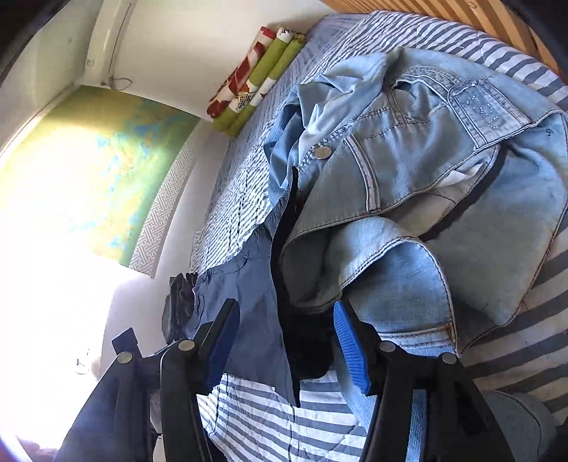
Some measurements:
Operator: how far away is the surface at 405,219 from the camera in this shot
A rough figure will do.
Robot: Approximately 13 cm.
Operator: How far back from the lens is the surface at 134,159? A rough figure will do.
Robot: Approximately 108 cm.
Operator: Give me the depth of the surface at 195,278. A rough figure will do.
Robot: Approximately 89 cm.
